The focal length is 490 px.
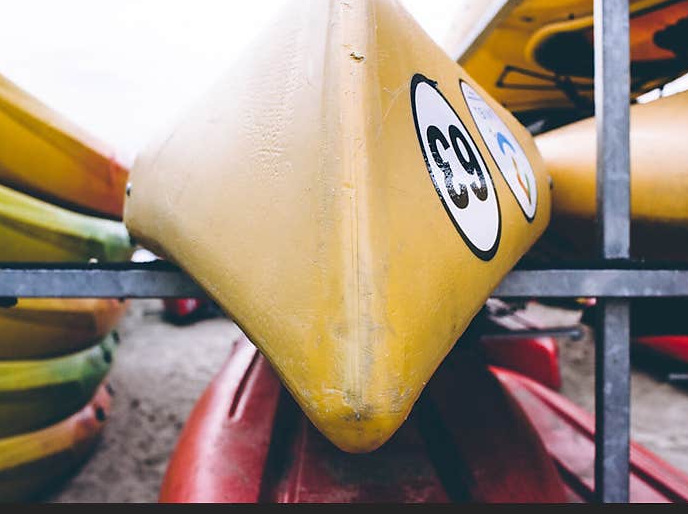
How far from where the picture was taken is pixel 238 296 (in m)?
0.61

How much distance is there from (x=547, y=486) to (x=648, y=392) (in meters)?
2.36

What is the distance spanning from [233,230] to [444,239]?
0.27m

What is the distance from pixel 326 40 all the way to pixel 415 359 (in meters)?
0.39

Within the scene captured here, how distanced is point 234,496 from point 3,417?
1034mm

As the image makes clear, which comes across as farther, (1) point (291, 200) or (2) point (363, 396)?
(1) point (291, 200)

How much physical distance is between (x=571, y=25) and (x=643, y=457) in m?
1.49

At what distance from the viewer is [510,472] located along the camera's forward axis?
3.75 feet

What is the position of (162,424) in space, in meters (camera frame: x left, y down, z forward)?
(0.95, 0.88, 2.59)

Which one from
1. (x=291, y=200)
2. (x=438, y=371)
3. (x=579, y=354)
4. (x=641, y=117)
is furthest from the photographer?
(x=579, y=354)

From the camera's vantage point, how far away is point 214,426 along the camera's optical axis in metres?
1.41

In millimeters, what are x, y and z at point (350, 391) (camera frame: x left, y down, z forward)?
(-6, 132, 486)

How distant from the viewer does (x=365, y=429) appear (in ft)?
1.61

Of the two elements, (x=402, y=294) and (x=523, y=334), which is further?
(x=523, y=334)

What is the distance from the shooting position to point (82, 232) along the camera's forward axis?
5.88 ft

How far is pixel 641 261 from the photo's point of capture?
0.90m

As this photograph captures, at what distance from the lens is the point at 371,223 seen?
1.68 feet

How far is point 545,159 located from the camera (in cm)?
135

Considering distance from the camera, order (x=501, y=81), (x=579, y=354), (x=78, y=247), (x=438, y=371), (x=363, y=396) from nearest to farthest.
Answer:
1. (x=363, y=396)
2. (x=438, y=371)
3. (x=78, y=247)
4. (x=501, y=81)
5. (x=579, y=354)

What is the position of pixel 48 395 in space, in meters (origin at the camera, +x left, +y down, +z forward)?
(1.06, 0.50, 1.77)

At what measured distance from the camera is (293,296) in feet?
1.78

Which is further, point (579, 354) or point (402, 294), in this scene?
point (579, 354)

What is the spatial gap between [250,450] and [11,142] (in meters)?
1.19
